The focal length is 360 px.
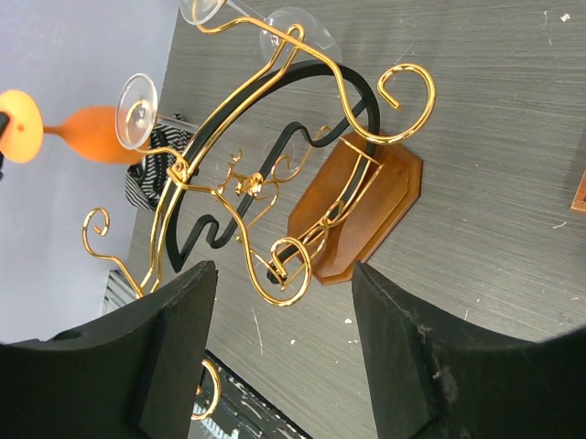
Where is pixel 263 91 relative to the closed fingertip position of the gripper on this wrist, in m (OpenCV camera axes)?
(-0.016, -0.113, 0.110)

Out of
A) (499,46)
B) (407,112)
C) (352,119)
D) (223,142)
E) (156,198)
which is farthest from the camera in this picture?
(156,198)

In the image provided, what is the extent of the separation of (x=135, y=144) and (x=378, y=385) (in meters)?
0.301

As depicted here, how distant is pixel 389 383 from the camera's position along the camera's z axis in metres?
0.095

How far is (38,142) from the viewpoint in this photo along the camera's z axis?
387 mm

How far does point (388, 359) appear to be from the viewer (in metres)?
0.095

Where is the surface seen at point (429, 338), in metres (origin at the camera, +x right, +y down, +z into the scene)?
(0.028, 0.023, 0.071)

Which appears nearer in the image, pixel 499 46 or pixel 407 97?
pixel 499 46

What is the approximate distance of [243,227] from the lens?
0.263 meters

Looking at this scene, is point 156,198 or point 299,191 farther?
point 156,198

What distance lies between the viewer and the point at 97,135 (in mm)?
465

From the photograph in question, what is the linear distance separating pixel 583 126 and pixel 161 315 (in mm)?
430

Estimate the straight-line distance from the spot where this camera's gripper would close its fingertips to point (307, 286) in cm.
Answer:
8.0

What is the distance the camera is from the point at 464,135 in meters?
0.415

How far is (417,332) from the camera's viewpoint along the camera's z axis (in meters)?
0.077

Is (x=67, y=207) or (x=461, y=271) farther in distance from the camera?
(x=67, y=207)

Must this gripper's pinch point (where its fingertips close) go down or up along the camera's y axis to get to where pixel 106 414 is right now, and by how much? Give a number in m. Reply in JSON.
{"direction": "down", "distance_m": 0.017}

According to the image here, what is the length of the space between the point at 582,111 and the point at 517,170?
76 mm

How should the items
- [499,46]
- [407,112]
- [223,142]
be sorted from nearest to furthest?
1. [499,46]
2. [407,112]
3. [223,142]

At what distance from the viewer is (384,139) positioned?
0.688 ft

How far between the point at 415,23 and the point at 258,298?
0.462 m

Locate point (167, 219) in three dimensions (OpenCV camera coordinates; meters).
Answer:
(-0.094, -0.004, 0.279)

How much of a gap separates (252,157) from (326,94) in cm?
16.8

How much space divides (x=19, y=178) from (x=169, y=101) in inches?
13.24

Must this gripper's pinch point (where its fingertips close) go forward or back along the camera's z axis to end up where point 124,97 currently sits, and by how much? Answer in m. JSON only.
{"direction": "forward", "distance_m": 0.195}

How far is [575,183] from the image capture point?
0.352 m

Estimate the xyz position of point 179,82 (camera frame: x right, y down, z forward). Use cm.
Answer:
(-22.9, -29.9, 75.9)
